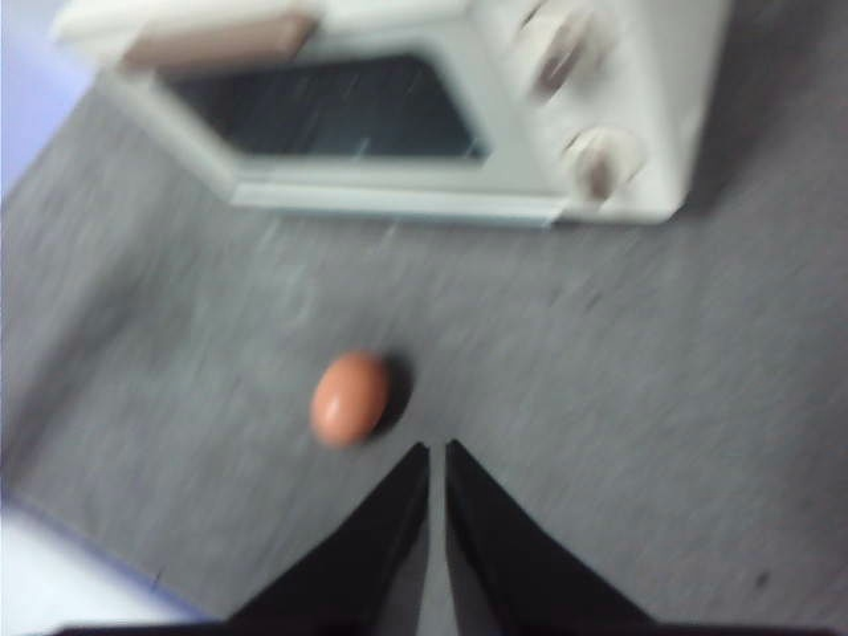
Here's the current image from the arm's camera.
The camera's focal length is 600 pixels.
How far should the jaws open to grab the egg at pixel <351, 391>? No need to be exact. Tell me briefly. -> About 4 cm, judging by the image.
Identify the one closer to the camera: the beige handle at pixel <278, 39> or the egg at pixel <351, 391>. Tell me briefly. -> Going with the beige handle.
